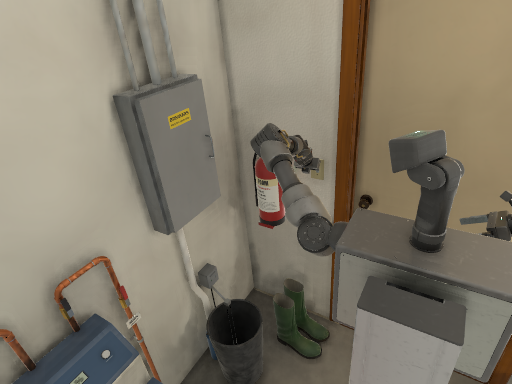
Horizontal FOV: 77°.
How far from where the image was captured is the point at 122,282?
4.423 ft

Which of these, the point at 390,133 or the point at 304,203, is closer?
the point at 304,203

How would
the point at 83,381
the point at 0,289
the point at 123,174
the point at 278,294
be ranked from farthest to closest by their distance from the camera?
the point at 278,294, the point at 123,174, the point at 83,381, the point at 0,289

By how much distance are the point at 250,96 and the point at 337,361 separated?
62.60 inches

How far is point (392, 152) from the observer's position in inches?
26.33

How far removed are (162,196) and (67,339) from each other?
0.60 meters

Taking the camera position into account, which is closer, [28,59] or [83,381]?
[28,59]

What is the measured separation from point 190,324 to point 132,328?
1.458 feet

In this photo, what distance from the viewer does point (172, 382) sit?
1797 mm

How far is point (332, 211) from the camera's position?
1.72 metres

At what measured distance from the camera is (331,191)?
1662mm

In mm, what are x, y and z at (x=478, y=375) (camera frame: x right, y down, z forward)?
(485, 400, 702)

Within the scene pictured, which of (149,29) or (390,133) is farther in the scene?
(390,133)

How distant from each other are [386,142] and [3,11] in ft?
4.68

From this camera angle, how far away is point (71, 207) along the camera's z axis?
3.588 ft

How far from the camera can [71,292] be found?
1.16 metres

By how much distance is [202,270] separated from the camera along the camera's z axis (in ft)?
5.88

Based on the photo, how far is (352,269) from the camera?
746mm

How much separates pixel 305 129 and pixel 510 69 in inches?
31.31

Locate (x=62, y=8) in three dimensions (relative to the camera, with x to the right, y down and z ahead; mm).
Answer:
(-569, -540, 947)

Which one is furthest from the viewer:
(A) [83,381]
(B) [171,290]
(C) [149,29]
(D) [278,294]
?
(D) [278,294]

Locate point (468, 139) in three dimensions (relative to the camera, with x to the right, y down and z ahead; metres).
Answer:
(0.856, -0.211, 1.296)

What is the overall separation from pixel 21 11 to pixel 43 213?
576mm
